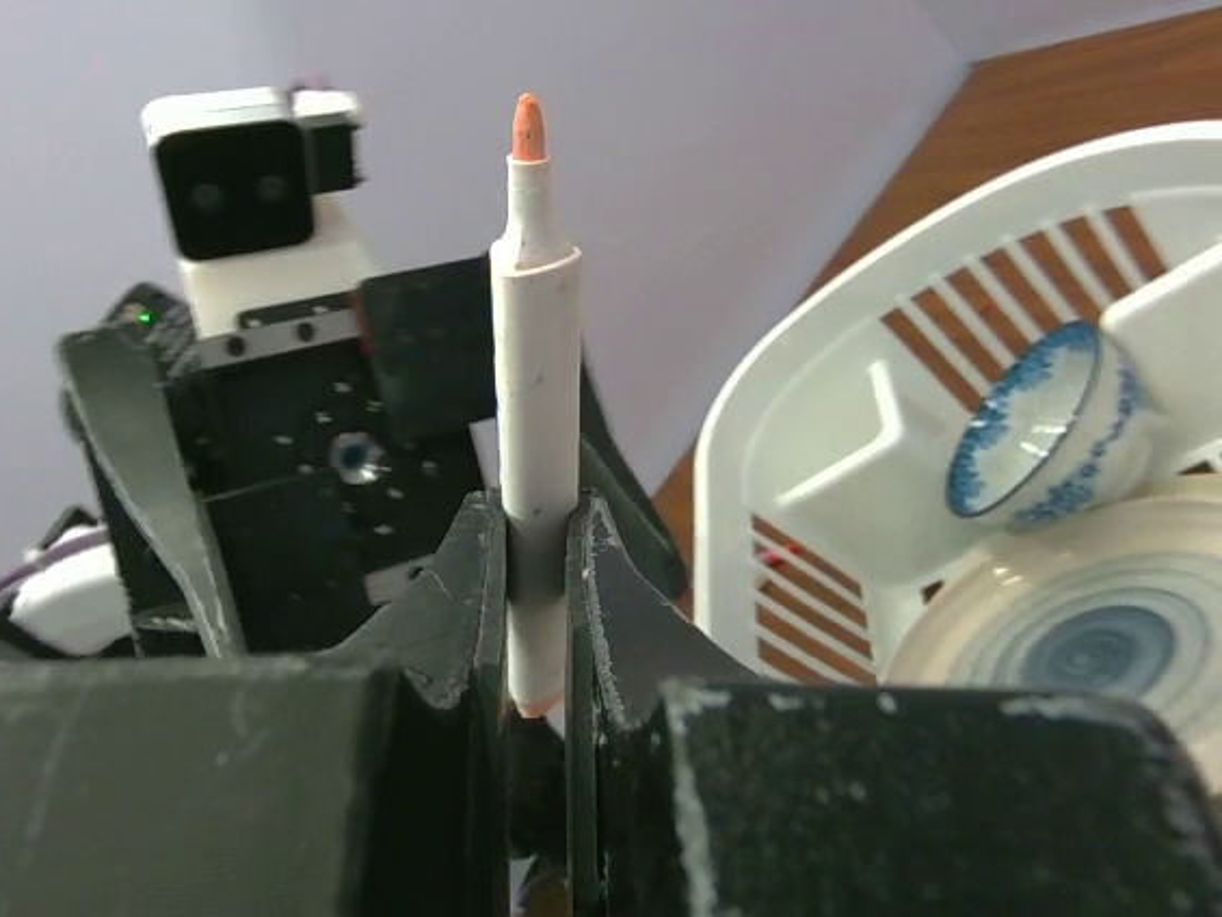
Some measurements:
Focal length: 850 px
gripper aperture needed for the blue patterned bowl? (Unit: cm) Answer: 9.8 cm
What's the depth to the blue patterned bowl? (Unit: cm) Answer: 38.8 cm
